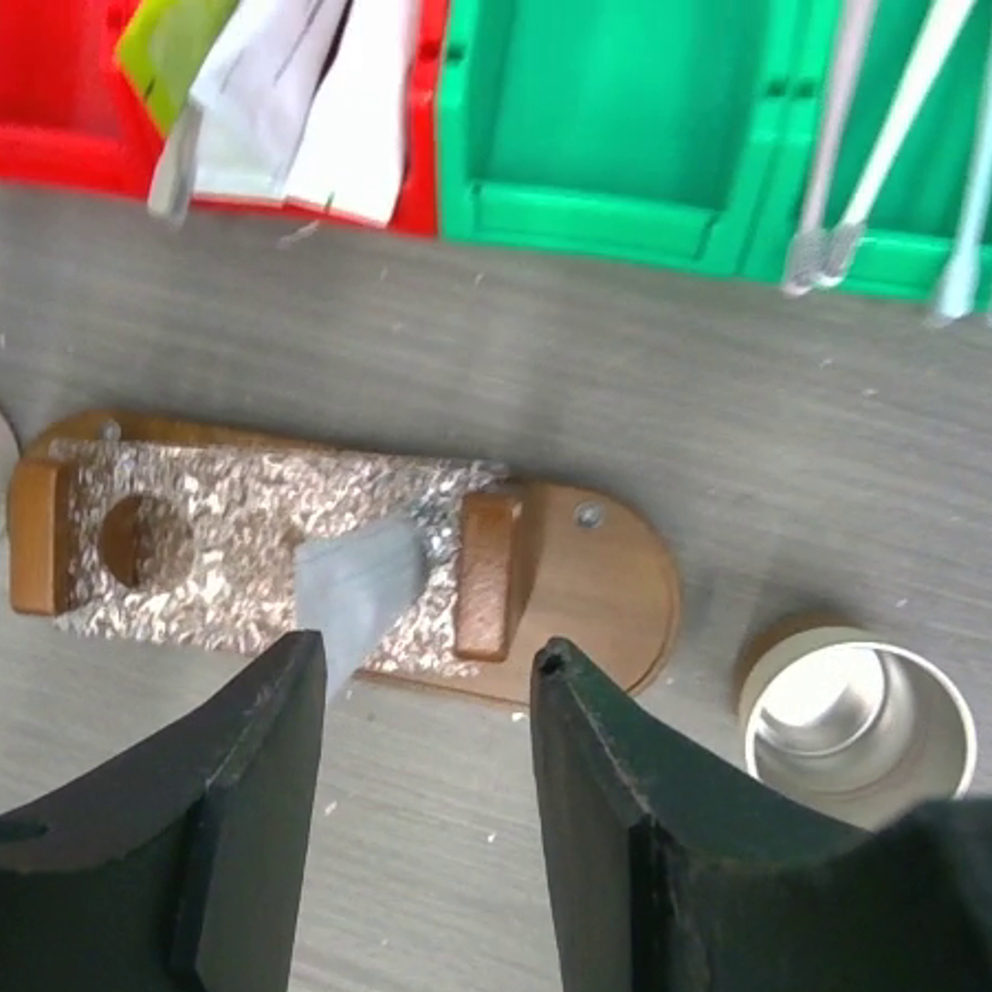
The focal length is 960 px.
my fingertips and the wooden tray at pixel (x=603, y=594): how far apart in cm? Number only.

26.4

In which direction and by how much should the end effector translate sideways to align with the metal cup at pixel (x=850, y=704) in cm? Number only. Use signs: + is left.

-18.4

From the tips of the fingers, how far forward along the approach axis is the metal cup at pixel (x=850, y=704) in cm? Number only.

12.9

